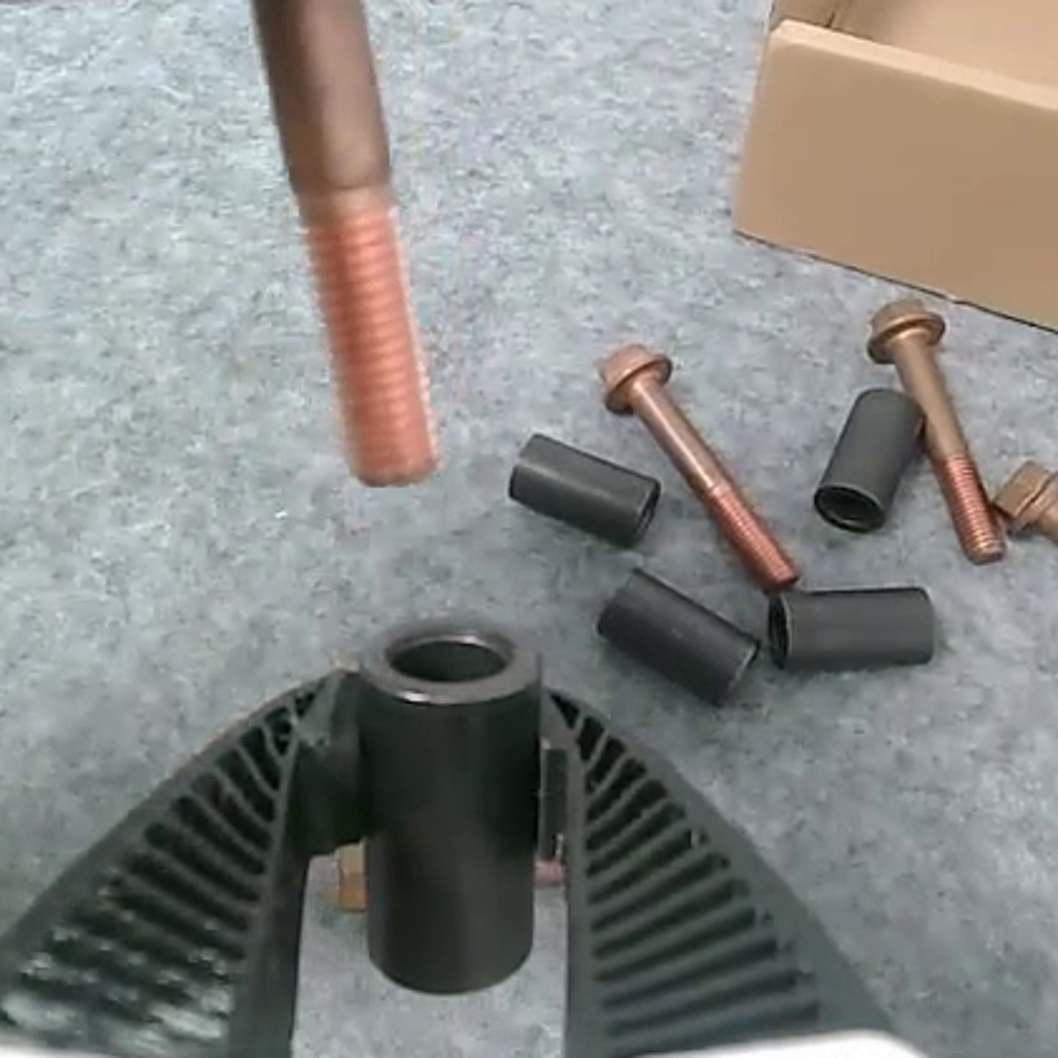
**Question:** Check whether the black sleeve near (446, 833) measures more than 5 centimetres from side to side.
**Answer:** Nope

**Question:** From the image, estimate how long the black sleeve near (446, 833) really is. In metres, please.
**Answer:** 0.043 metres

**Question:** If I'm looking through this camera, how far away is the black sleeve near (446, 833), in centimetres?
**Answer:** 12.3 centimetres

